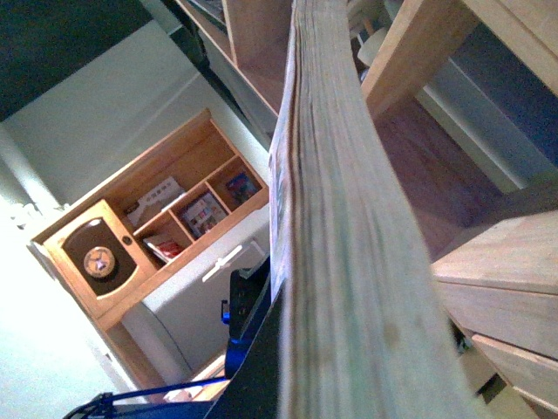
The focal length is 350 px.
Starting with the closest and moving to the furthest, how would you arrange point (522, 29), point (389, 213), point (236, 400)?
point (236, 400), point (389, 213), point (522, 29)

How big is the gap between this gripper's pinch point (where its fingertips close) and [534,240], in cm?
55.4

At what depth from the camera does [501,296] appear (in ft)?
1.688

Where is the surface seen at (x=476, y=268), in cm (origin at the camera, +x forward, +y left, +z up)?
(57.5, -33.0, -9.2)

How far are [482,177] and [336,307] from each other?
867 mm

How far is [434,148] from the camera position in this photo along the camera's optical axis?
0.814m

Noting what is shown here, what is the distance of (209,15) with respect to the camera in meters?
0.798

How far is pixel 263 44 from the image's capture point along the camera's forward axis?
0.828m

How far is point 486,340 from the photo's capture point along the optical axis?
0.691 m

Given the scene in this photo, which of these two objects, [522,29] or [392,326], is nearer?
[392,326]

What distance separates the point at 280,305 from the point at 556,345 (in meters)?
0.579

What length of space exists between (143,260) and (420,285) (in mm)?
1848

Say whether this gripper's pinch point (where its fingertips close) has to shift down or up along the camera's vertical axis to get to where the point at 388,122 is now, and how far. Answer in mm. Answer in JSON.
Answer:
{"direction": "up", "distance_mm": 236}

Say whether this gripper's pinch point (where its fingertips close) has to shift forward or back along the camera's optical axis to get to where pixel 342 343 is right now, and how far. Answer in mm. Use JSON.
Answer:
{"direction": "back", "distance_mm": 29}

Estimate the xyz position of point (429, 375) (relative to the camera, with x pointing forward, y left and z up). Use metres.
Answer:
(0.065, -0.028, -0.031)

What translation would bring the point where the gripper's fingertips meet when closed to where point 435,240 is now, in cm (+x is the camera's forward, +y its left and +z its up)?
(68.4, -34.8, -4.0)

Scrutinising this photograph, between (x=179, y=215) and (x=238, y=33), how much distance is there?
137.2 centimetres

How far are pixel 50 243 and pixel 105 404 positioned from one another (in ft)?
5.616

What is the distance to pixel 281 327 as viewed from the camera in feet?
0.248

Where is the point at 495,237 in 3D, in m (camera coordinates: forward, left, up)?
(0.622, -0.392, -0.045)

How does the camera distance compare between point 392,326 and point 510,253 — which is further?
point 510,253

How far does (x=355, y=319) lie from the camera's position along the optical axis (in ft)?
0.246

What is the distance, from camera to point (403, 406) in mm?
57

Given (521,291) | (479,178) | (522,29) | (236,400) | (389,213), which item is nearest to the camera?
(236,400)

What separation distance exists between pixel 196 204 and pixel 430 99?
1.400 metres

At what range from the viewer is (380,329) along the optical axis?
0.074 metres
